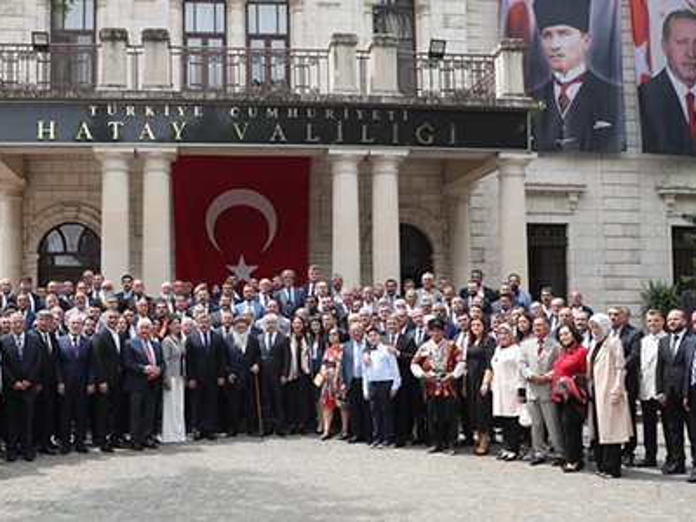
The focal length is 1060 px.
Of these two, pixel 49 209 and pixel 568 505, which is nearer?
pixel 568 505

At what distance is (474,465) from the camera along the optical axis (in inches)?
443

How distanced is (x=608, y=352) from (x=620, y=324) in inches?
17.5

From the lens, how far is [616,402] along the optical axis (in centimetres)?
1016

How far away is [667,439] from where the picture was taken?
10619 mm

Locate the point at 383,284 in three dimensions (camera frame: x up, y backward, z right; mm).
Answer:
(-390, -17671, 585)

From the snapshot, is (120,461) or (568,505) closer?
(568,505)

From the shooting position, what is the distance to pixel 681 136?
76.8 feet

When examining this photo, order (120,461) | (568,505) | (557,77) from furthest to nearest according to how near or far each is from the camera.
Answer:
(557,77), (120,461), (568,505)

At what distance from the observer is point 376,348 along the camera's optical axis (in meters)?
13.0

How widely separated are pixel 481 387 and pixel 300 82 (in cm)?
1000

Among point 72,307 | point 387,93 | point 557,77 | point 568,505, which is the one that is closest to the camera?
point 568,505

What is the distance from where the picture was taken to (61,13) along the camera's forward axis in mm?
21493

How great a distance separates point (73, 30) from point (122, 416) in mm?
11358

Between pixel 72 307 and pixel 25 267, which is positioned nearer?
pixel 72 307

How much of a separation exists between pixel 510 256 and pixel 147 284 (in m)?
6.72

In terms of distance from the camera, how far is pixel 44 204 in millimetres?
20927

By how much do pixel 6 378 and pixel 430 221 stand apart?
12833 mm

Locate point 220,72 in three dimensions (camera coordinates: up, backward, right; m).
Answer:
(3.71, -20.68, -2.51)

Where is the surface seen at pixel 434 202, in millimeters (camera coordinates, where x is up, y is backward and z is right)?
(1234, -22616, 1811)

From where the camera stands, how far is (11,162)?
63.5 ft

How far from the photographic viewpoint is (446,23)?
73.5 ft

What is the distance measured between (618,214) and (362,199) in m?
5.87
